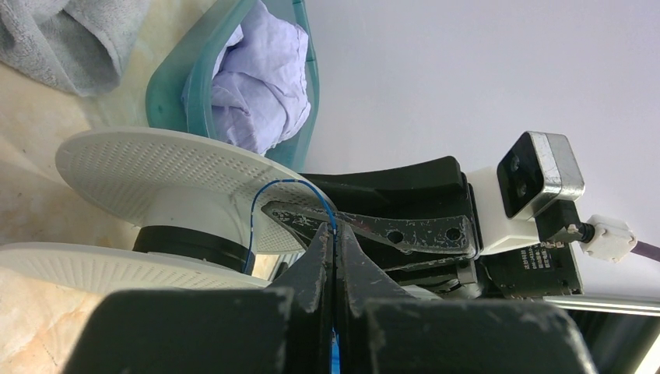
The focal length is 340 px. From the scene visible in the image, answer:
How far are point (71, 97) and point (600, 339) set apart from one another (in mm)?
4048

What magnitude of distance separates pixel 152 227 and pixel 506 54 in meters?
0.643

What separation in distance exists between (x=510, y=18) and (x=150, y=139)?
629 millimetres

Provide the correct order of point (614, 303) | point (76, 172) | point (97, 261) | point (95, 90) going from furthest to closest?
point (614, 303) → point (95, 90) → point (76, 172) → point (97, 261)

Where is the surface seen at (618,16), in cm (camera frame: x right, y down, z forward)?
(46.5, -27.9, 54.7)

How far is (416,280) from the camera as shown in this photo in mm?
219

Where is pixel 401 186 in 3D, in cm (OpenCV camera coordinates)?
(4.3, 0.0, 21.8)

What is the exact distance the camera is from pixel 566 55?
589 mm

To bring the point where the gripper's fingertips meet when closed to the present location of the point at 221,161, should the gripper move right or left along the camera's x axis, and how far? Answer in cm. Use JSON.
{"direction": "left", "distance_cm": 6.0}

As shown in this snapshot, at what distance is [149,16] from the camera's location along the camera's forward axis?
0.326 meters

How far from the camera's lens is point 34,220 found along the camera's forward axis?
227 mm

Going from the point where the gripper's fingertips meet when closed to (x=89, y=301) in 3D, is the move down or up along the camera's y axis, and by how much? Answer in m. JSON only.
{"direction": "down", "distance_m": 0.073}

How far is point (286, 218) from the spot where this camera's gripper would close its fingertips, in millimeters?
62

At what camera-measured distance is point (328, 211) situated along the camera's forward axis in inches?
7.94

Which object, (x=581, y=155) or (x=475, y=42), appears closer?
(x=475, y=42)

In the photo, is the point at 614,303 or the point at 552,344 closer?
the point at 552,344

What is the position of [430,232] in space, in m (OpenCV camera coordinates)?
(0.056, 0.027, 0.199)

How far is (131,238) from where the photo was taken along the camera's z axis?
0.308m

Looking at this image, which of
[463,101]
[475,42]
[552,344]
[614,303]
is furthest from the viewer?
[614,303]

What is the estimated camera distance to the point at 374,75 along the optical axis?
26.25 inches

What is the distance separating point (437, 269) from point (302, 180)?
10.3cm

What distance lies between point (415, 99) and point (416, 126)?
59mm

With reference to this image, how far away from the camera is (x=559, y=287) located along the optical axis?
0.760 feet

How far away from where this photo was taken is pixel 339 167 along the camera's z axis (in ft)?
2.598

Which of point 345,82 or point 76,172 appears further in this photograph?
point 345,82

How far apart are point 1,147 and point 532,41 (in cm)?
71.2

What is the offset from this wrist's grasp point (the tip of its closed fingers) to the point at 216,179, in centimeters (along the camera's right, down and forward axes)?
(-6.7, -2.3, 4.0)
